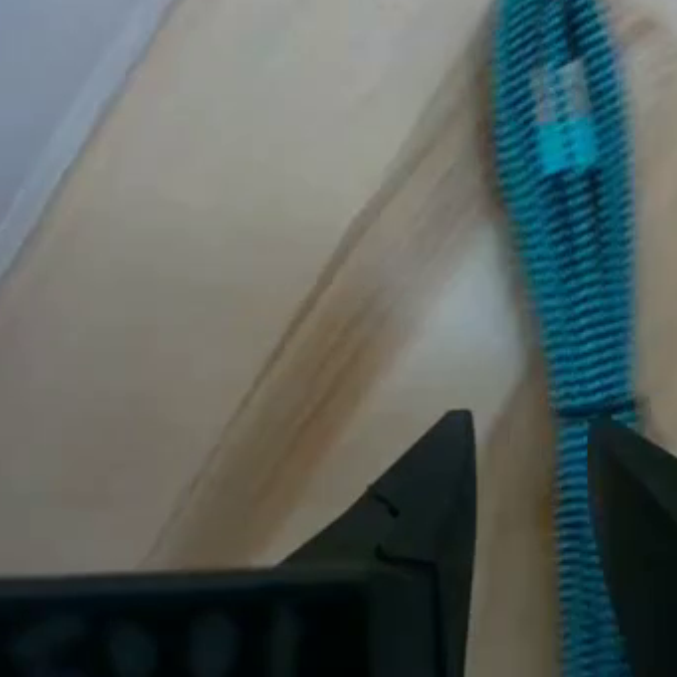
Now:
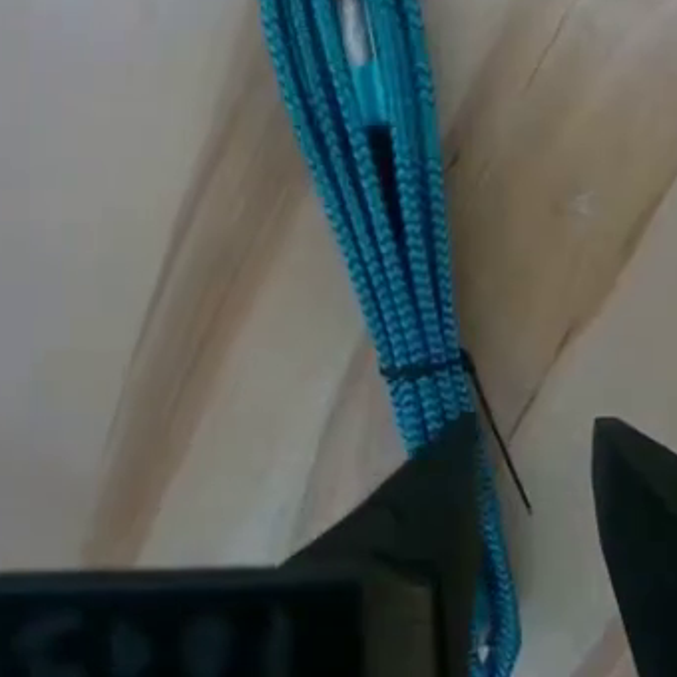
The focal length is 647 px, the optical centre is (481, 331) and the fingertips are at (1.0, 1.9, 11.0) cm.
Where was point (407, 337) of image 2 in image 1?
[587, 375]
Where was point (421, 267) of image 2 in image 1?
[610, 303]
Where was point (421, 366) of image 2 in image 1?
[598, 407]
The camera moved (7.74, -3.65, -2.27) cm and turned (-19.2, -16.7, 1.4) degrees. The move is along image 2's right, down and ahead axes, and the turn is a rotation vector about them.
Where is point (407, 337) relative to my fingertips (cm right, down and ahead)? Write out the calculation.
In image 1: (587, 375)
Lens distortion: small
Corrected for the turn = (587, 375) rotated by (19.2, 16.7, -1.4) degrees = (805, 140)
Disparity in x = 805 - 407 = 398 px
Pixels from centre = 805 - 481 = 324 px
Depth = (focal length × move right - pixels from centre × move ahead) / disparity = (647 × 7.74 - 324 × (-2.27)) / 398 = (5007.78 - (-735.48)) / 398 = 5743.26 / 398 = 14.4 cm
Right of the camera = (x - centre x) × depth / focal length = (407 - 481) × 14.4 / 647 = -1.6 cm
Down from the camera = (y - centre y) × depth / focal length = (337 - 331) × 14.4 / 647 = 0.1 cm
Offset = (right, down, depth) - fingertips = (-1.6, 0.1, 14.4) - (1.0, 1.9, 11.0) = (-2.6, -1.8, 3.4) cm
Between the fingers? no
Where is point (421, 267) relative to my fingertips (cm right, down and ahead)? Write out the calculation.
In image 1: (610, 303)
Lens distortion: small
Corrected for the turn = (610, 303) rotated by (19.2, 16.7, -1.4) degrees = (843, 48)
Disparity in x = 843 - 421 = 422 px
Pixels from centre = 843 - 481 = 362 px
Depth = (focal length × move right - pixels from centre × move ahead) / disparity = (647 × 7.74 - 362 × (-2.27)) / 422 = (5007.78 - (-821.74)) / 422 = 5829.52 / 422 = 13.8 cm
Right of the camera = (x - centre x) × depth / focal length = (421 - 481) × 13.8 / 647 = -1.3 cm
Down from the camera = (y - centre y) × depth / focal length = (267 - 331) × 13.8 / 647 = -1.4 cm
Offset = (right, down, depth) - fingertips = (-1.3, -1.4, 13.8) - (1.0, 1.9, 11.0) = (-2.3, -3.3, 2.8) cm
Between the fingers? no
